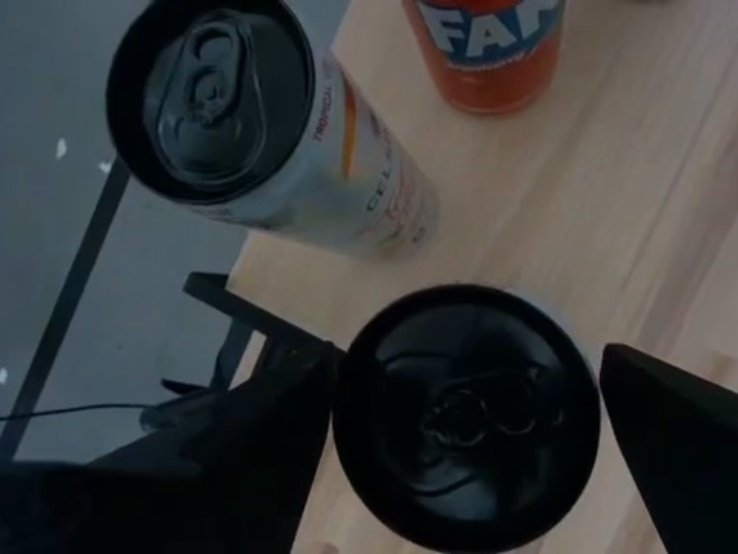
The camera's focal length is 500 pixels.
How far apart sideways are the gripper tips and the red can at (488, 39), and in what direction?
Right by 1.1 cm.
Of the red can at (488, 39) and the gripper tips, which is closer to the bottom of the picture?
The gripper tips.
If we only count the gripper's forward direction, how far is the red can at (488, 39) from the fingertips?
Roughly 9.9 cm.
